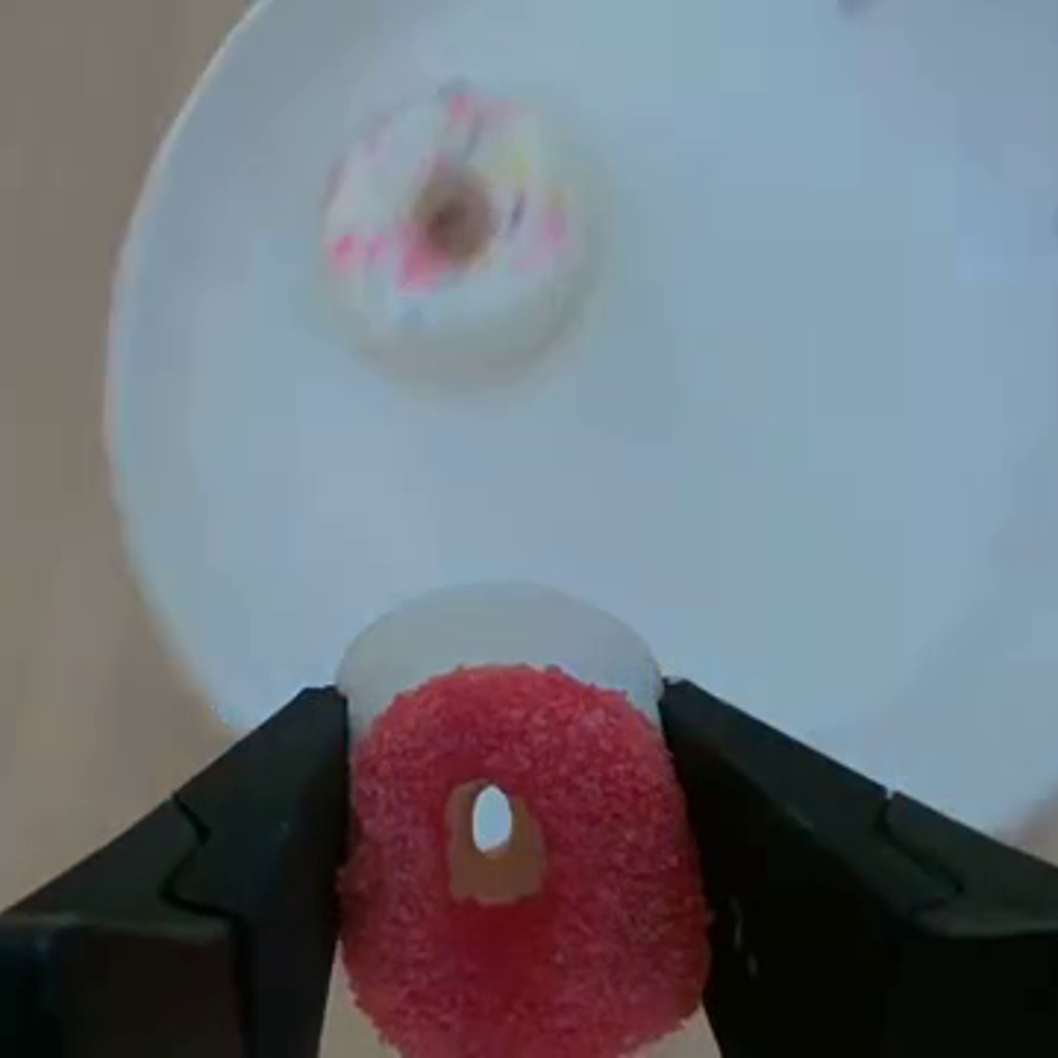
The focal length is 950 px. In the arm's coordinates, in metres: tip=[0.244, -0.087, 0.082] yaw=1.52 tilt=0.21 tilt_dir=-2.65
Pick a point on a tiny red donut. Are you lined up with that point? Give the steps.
Tiny red donut: pixel (515, 862)
Going straight down, the gripper lands at: (486, 703)
Gap right in the image ≈ 0.003 m
Gap up in the image ≈ -0.005 m
Image right, in the arm's axes = (cos(yaw), sin(yaw)) = (cos(1.52), sin(1.52)) = (0.051, 0.999)
Image up, in the arm's axes = (-sin(yaw), cos(yaw)) = (-0.999, 0.051)
Move = gap right · image right + gap up · image up = 0.003 · (0.051, 0.999) + (-0.005) · (-0.999, 0.051) = (0.005, 0.003) m
Goal = tip + move = (0.244, -0.087) + (0.005, 0.003) = (0.249, -0.084) m
Distance to move = √(0.005² + 0.003²) = 0.006 m
Lined up (within 0.02 m)? 0.006 < 0.02, so yes
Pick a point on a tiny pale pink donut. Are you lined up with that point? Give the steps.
Tiny pale pink donut: pixel (454, 218)
Going straight down, the gripper lands at: (486, 703)
Gap right in the image ≈ -0.008 m
Gap up in the image ≈ 0.066 m
Image right, in the arm's axes = (cos(yaw), sin(yaw)) = (cos(1.52), sin(1.52)) = (0.051, 0.999)
Image up, in the arm's axes = (-sin(yaw), cos(yaw)) = (-0.999, 0.051)
Move = gap right · image right + gap up · image up = -0.008 · (0.051, 0.999) + 0.066 · (-0.999, 0.051) = (-0.066, -0.005) m
Goal = tip + move = (0.244, -0.087) + (-0.066, -0.005) = (0.178, -0.092) m
Distance to move = √((-0.066)² + (-0.005)²) = 0.066 m
Lined up (within 0.02 m)? 0.066 ≥ 0.02, so no
